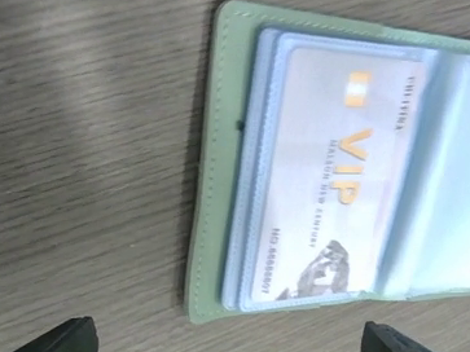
Question: In a largest-first ranking, would it be wrong to place the card holder at (448, 243) behind the thin card at (348, 105)?
(A) no
(B) yes
Answer: B

Question: Splitting the image down the middle, would the left piece hold more or less of the thin card at (348, 105) than the right piece?
(A) less
(B) more
Answer: A

